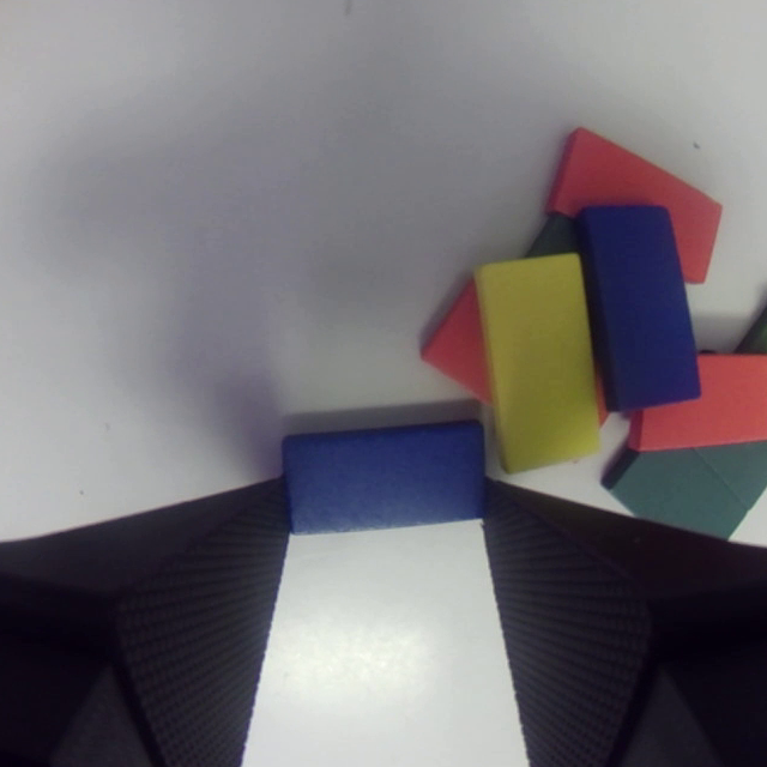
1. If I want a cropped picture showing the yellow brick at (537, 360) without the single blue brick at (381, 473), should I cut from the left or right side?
left
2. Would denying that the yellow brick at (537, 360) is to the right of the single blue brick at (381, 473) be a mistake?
yes
